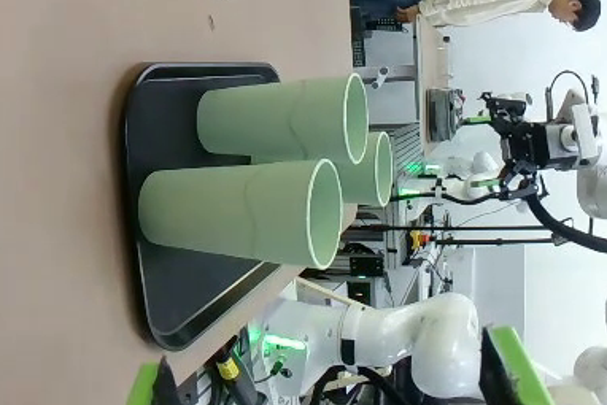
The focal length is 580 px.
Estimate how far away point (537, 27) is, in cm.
326.4
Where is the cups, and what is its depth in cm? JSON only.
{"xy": [243, 210], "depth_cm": 41.9}
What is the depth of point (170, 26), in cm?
53.0
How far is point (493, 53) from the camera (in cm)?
334.9
